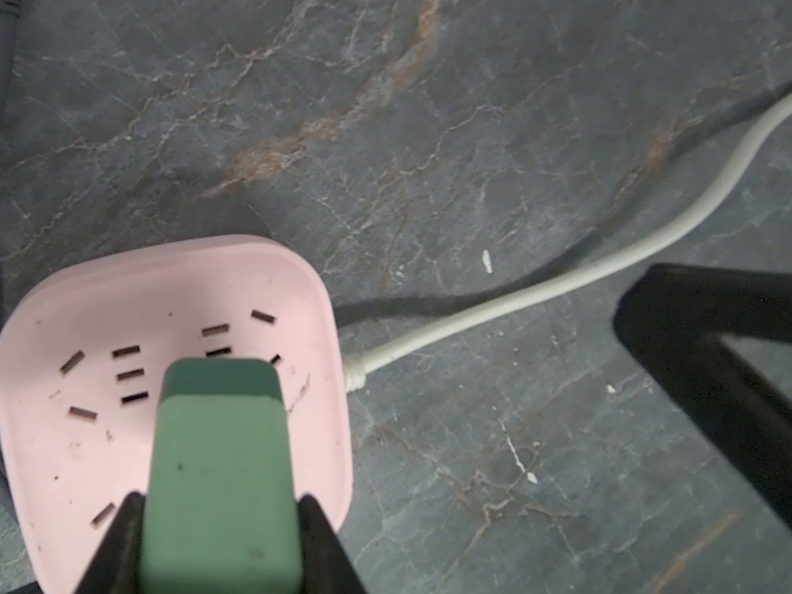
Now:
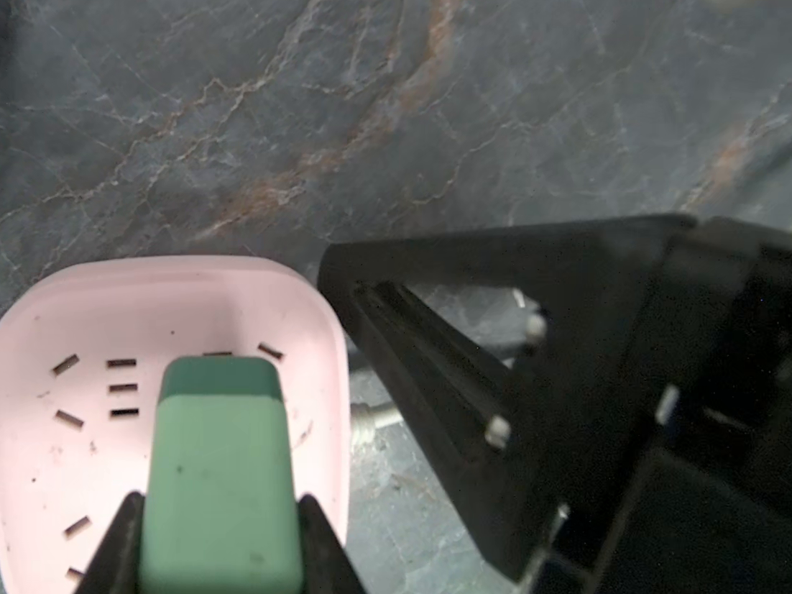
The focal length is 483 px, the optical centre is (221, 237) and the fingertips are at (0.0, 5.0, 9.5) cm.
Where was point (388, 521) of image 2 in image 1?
[369, 470]
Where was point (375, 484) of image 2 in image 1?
[359, 434]
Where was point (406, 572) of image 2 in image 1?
[383, 519]
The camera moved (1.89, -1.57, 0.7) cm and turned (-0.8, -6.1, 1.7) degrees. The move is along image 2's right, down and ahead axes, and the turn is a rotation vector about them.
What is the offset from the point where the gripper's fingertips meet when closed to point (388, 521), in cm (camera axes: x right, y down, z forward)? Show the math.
In image 1: (369, 470)
Lens distortion: small
Corrected for the turn = (369, 470) rotated by (0.8, 6.1, -1.7) degrees = (433, 466)
Shift in y = 466 - 521 = -55 px
Pixels from centre = 466 - 237 = 229 px
Depth = (focal length × move down - pixels from centre × move ahead) / shift = (483 × (-1.57) - 229 × 0.7) / (-55) = (-758.31 - 160.3) / (-55) = -918.61 / (-55) = 16.7 cm
Right of the camera ≈ 5.8 cm
Down from the camera ≈ 9.2 cm
From the fingertips = (right, down, depth) - fingertips = (5.8, 9.2, 16.7) - (0.0, 5.0, 9.5) = (5.8, 4.2, 7.2) cm
Is that point where the fingertips would close? no
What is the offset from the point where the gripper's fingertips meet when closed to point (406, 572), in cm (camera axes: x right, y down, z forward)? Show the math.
In image 1: (383, 519)
Lens distortion: small
Corrected for the turn = (383, 519) rotated by (0.8, 6.1, -1.7) degrees = (450, 516)
Shift in y = 516 - 572 = -56 px
Pixels from centre = 516 - 237 = 279 px
Depth = (focal length × move down - pixels from centre × move ahead) / shift = (483 × (-1.57) - 279 × 0.7) / (-56) = (-758.31 - 195.3) / (-56) = -953.61 / (-56) = 17.0 cm
Right of the camera ≈ 6.5 cm
Down from the camera ≈ 11.1 cm
From the fingertips = (right, down, depth) - fingertips = (6.5, 11.1, 17.0) - (0.0, 5.0, 9.5) = (6.5, 6.1, 7.5) cm
Is that point where the fingertips would close? no
